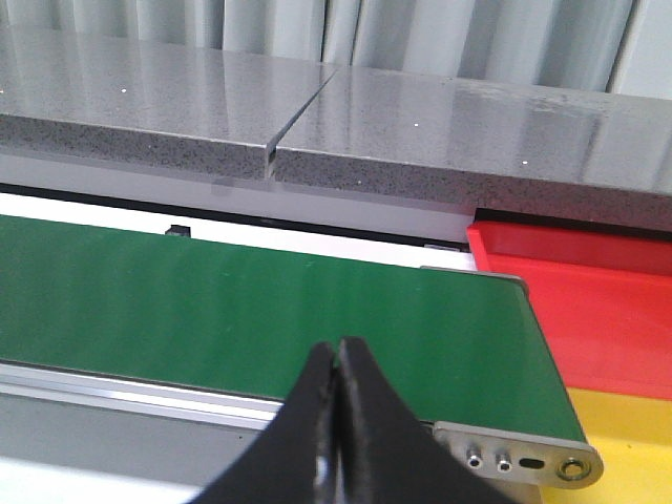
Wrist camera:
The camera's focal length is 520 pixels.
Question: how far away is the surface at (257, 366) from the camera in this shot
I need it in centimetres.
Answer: Close to 27.5 centimetres.

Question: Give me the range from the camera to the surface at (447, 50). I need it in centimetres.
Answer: Close to 111.3 centimetres.

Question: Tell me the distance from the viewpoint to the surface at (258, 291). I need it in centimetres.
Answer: Estimated at 33.8 centimetres.

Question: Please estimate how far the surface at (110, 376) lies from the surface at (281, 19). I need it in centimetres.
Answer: My estimate is 99.0 centimetres.

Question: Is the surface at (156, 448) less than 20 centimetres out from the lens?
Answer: No

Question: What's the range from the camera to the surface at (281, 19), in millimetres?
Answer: About 1096 millimetres.

